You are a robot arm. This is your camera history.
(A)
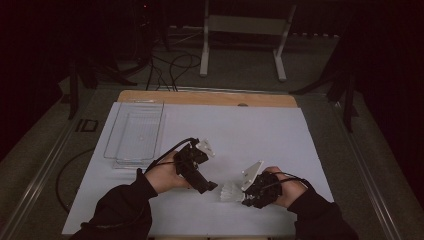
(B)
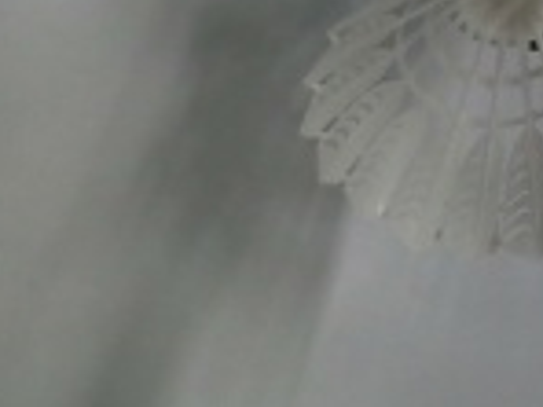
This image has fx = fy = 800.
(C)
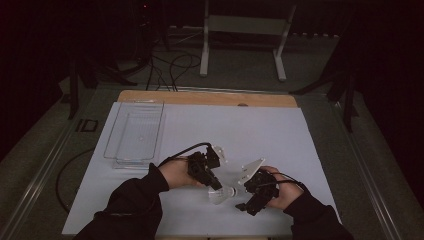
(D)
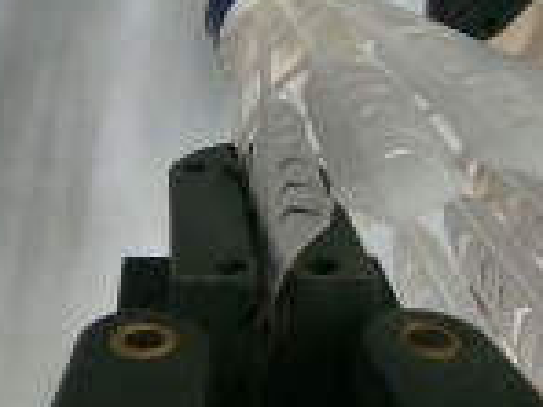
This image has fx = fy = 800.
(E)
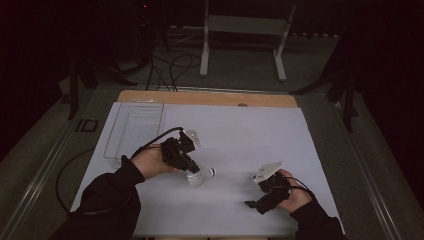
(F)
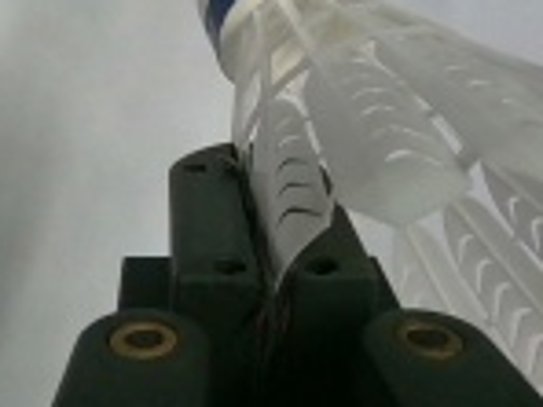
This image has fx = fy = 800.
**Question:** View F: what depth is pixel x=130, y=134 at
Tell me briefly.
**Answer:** Depth: 228 mm.

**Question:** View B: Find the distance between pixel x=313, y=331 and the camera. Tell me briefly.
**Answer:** Looks like 221 mm.

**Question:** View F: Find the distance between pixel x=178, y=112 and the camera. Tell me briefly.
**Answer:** About 234 mm.

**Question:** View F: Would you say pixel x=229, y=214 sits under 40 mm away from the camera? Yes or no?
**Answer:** no

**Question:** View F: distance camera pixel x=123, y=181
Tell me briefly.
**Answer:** Approximately 225 mm.

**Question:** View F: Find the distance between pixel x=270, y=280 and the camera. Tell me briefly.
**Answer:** It's about 86 mm away.

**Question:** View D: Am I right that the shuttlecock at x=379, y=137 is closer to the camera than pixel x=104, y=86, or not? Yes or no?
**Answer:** yes

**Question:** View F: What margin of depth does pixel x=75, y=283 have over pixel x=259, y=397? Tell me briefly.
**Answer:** That's about 132 mm.

